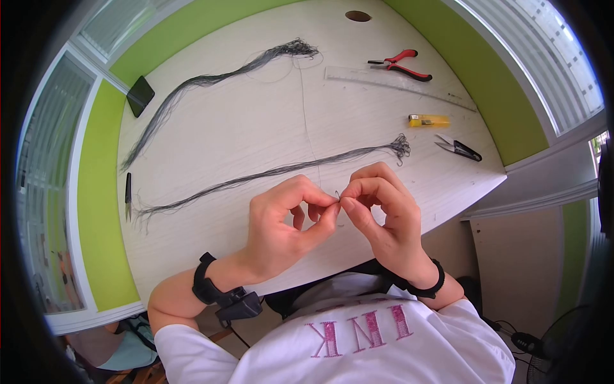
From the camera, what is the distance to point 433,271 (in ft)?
0.703

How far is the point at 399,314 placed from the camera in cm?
19.1

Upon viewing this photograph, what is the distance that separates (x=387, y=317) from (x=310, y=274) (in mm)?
119

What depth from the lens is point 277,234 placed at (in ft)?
0.551

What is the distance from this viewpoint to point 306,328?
0.208 meters

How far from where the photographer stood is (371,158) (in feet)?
0.868

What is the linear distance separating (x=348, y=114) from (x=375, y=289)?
0.328m

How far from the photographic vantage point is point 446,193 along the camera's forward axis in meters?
0.251

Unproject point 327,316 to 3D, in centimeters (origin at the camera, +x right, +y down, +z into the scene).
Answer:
(1.6, 17.4, 22.7)

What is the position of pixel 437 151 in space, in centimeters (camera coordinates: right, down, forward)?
(18.9, -5.8, 26.1)

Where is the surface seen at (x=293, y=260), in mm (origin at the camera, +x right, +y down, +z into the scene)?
(-21, 68, 176)

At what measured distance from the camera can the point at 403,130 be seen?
0.884 feet

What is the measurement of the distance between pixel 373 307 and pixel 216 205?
0.264 metres

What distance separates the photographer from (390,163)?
0.262 meters

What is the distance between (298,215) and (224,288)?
12.5cm

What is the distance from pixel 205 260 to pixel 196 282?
0.132 feet

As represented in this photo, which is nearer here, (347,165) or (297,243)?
(297,243)

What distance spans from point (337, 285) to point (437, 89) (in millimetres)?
431

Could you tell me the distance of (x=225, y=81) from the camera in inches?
11.75
